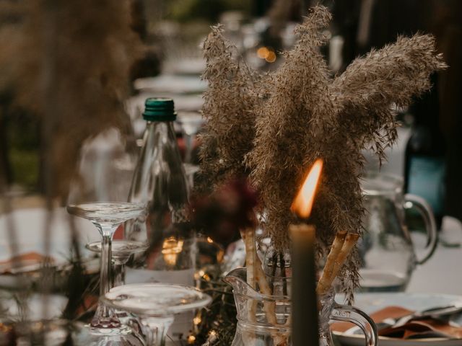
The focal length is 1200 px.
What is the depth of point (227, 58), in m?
1.185
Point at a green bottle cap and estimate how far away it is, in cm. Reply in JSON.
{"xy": [159, 109], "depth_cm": 138.6}
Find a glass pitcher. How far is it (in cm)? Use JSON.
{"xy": [390, 235], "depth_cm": 175.4}
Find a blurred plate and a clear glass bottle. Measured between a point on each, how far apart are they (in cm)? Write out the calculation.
Blurred plate: pixel (171, 84), depth ≈ 391.7 cm
Clear glass bottle: pixel (162, 208), depth ≈ 144.2 cm
Difference across the image ≈ 34.9 cm
Depth difference = 391.7 - 144.2 = 247.5 cm
Distance = √(difference across the image² + depth difference²) = √(34.9² + 247.5²) = 249.9 cm
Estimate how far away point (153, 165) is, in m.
1.461
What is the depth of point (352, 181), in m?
1.131
